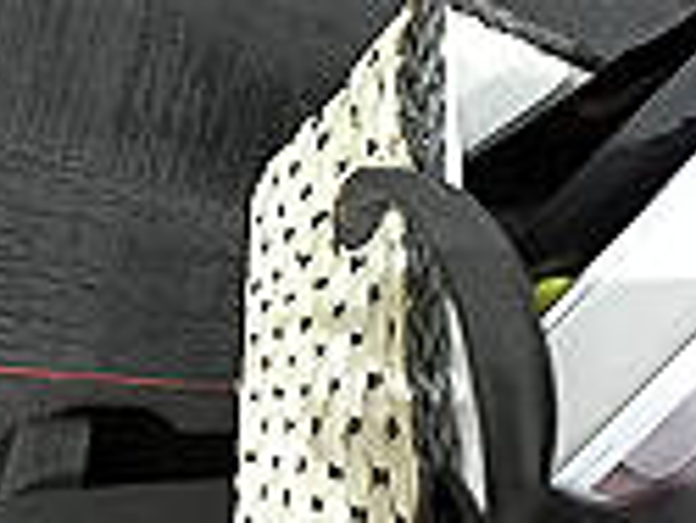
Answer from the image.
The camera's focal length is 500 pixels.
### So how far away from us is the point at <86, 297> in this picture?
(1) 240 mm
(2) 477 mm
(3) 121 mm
2

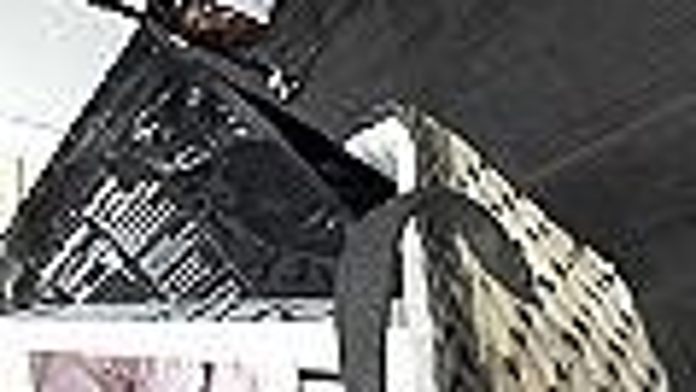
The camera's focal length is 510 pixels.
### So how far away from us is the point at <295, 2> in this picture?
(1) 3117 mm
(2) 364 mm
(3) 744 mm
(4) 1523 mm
4

